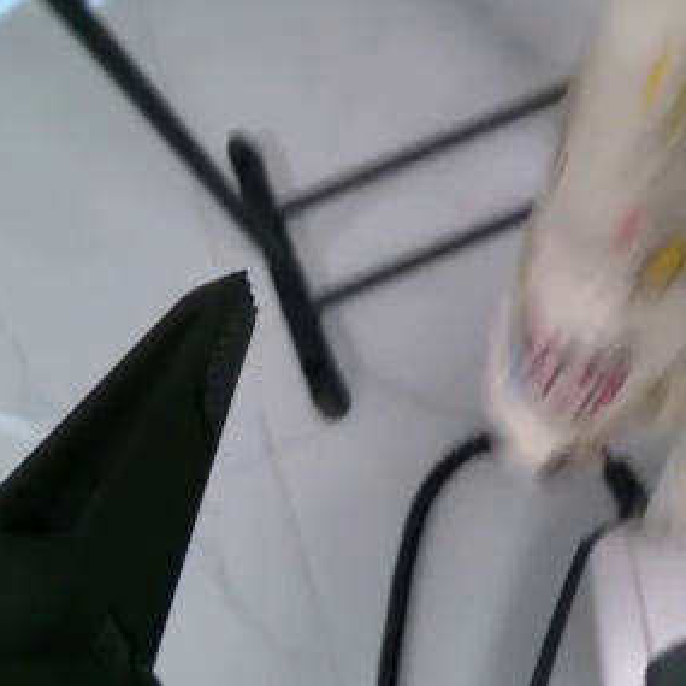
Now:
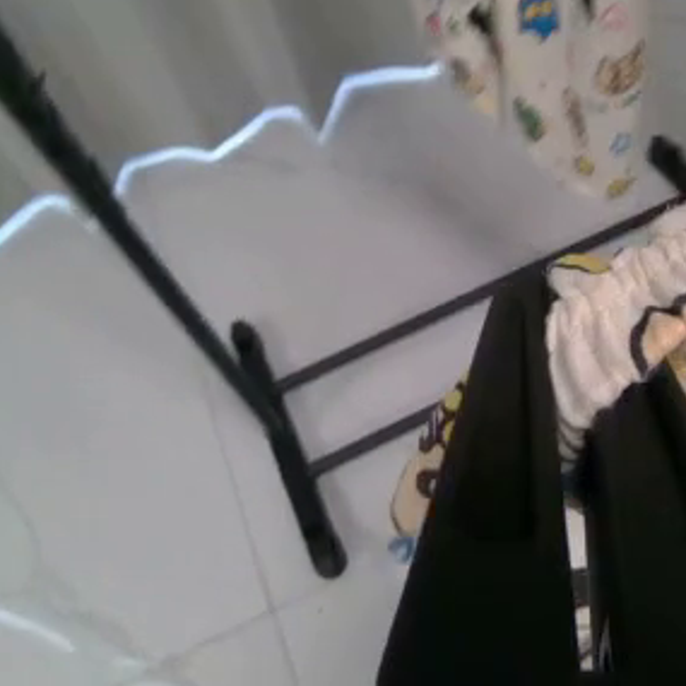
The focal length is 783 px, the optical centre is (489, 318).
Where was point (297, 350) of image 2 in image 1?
[301, 168]
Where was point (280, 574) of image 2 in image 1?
[278, 410]
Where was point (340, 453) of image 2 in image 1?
[346, 285]
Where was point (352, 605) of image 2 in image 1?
[355, 450]
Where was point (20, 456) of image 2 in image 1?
[3, 274]
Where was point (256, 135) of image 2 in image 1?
out of view
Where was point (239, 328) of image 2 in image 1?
[236, 142]
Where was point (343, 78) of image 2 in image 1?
out of view
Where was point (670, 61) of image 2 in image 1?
out of view
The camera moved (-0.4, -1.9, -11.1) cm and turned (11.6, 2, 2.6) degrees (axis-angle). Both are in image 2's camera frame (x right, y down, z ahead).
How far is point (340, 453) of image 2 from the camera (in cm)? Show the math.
Same point in image 1: (346, 285)
Lens distortion: small
With the camera's turn undone = (346, 285) rotated by (-11.6, -2, -2.6) degrees = (318, 452)
Shift in x = 318 - 340 = -22 px
Pixels from centre = 318 - 489 = -171 px
Depth = (focal length * move right - pixels from centre * move ahead) / shift = (783 * (-0.4) - (-171) * (-11.1)) / (-22) = (-313.2 - 1898.1) / (-22) = -2211.3 / (-22) = 100.5 cm
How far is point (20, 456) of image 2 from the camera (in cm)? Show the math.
Same point in image 1: (3, 274)
Lens distortion: too large to triangulate
Estimated depth ~ 104.8 cm
